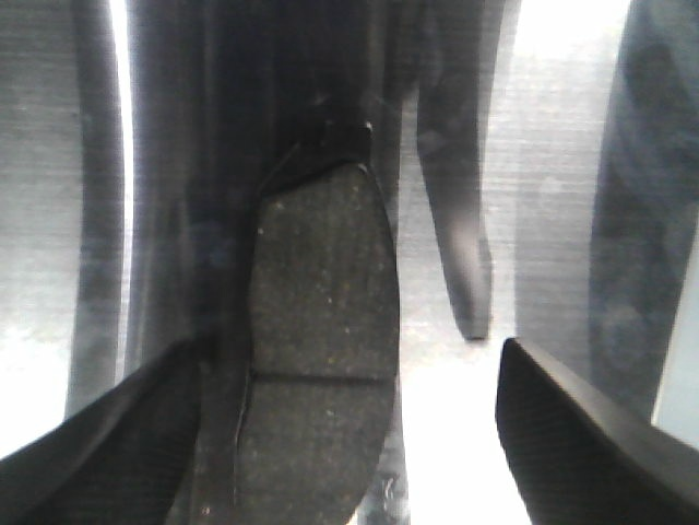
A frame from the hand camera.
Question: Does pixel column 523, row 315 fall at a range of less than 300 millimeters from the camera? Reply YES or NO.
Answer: YES.

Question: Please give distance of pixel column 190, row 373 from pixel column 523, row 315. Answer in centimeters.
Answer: 8.3

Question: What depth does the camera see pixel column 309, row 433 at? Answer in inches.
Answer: 5.0

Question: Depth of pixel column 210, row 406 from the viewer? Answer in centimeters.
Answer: 14.4

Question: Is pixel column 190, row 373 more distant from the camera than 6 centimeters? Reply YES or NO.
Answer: YES.

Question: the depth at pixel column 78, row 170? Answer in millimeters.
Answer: 125

